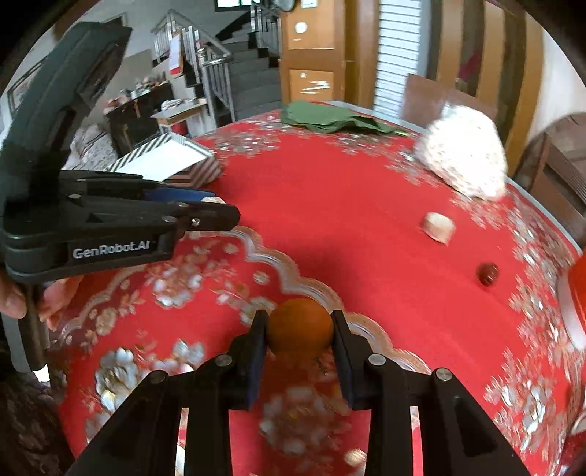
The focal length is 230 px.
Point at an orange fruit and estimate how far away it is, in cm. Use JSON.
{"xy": [299, 323], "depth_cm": 10.1}
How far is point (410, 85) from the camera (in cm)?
61.5
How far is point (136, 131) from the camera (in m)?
2.159
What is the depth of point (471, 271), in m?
0.175
